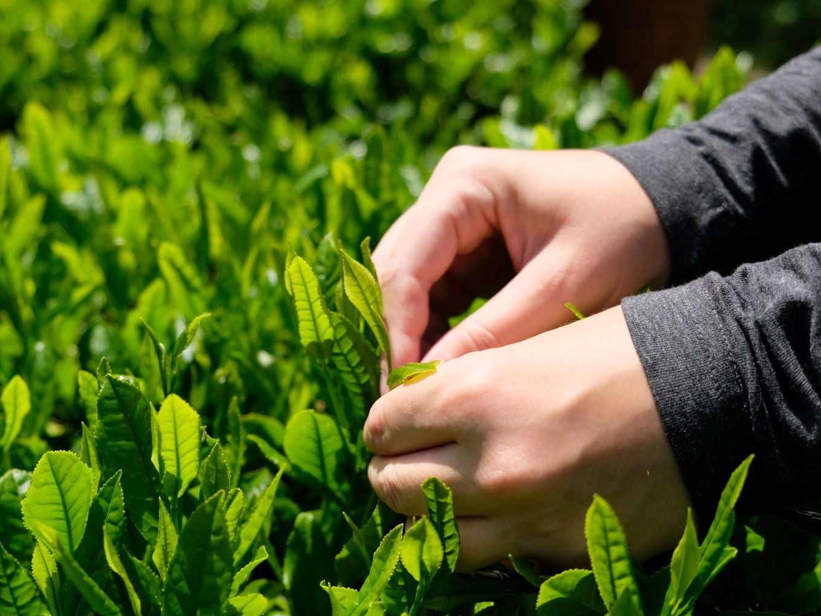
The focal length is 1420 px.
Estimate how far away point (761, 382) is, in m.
0.462
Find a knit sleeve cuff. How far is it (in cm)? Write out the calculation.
Position in the image: (694, 382)
Edge pixels: (672, 289), (712, 514)
Size in pixels = √((712 - 672)² + (514 - 289)²) = 229 px
Real size ≈ 7.4 cm
Depth = focal length · real size / size in pixels = 1420 · 7.4 / 229 = 45.9 cm
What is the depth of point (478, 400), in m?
0.460
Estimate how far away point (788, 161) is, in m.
0.590
